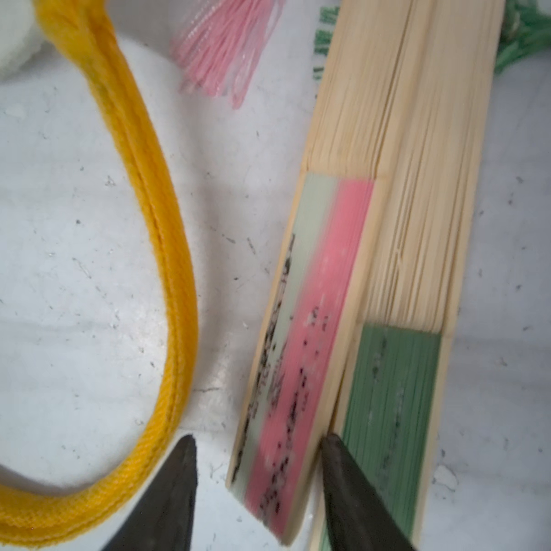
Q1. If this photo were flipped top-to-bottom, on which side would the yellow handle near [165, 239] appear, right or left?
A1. Left.

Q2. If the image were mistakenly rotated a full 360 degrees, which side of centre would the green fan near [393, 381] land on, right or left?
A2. Right.

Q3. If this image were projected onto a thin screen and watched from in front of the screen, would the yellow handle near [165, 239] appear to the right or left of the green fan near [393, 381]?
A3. Left.

